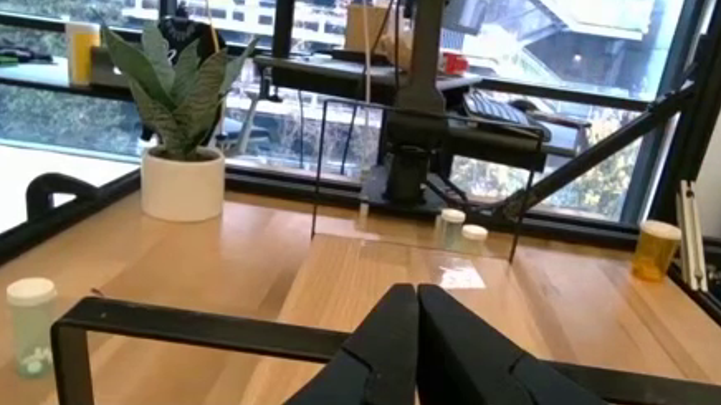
The 3D distance between point [579, 106] and point [230, 280] comes to 208.5 centimeters.
Looking through the camera, point [5, 30] is about 221.8 centimeters away.
In camera coordinates, point [579, 106] has a depth of 225.4 centimeters.
The distance from the camera to point [387, 172] comes out to 76.1 centimeters.
The camera is separated from point [233, 164] by 83.9 centimeters.
